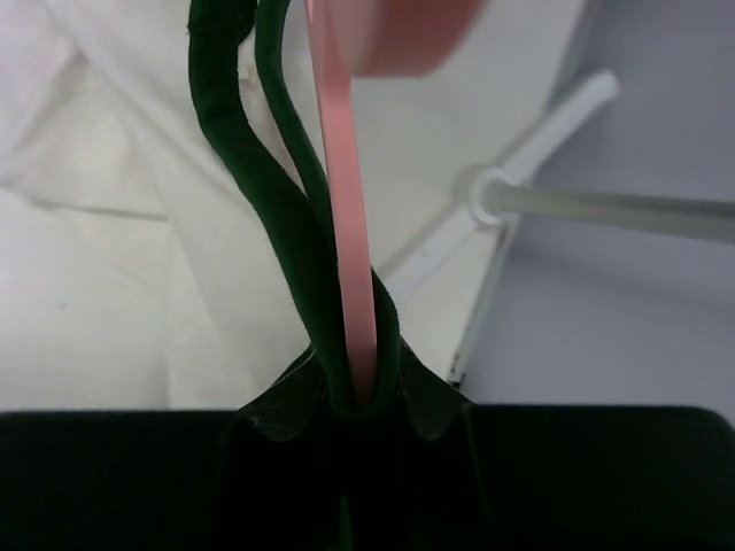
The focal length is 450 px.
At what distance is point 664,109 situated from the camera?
412 millimetres

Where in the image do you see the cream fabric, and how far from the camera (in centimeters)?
(105, 138), 32.2 centimeters

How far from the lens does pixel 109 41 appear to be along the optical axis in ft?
1.012

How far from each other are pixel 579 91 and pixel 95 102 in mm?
436

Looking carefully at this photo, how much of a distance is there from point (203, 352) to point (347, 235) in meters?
0.326

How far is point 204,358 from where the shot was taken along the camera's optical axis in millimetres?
392

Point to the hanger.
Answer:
(346,230)

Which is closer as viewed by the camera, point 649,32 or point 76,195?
point 76,195

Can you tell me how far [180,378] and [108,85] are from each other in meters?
0.235

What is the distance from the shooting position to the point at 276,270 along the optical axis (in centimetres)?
39.9

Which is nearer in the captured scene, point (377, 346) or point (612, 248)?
point (377, 346)

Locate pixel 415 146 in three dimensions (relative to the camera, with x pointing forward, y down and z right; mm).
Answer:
(422, -119, 48)

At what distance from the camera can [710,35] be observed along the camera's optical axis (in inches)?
15.39

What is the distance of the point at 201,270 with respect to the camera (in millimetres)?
372

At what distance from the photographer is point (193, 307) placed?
377mm

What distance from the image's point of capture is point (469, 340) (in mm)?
516

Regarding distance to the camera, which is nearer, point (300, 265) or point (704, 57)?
point (300, 265)

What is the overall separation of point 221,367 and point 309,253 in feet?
1.023

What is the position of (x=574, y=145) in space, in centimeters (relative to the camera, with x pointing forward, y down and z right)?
(48.9, -14.0, 23.0)
